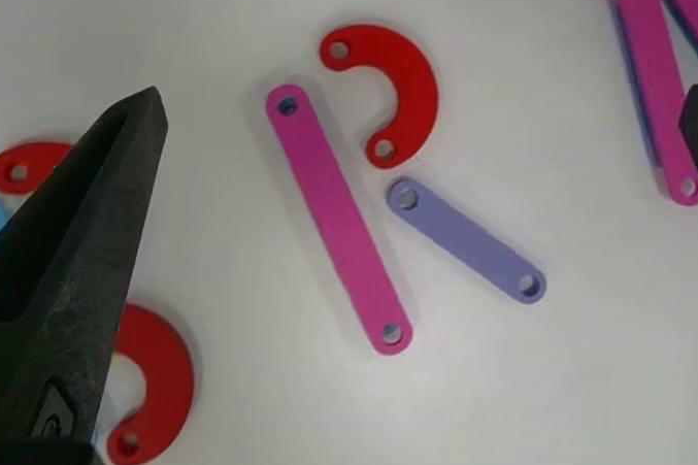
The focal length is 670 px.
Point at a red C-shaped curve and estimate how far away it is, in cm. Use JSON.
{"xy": [142, 436], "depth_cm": 28.7}
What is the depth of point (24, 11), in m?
0.296
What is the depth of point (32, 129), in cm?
29.4
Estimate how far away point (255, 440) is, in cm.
29.9
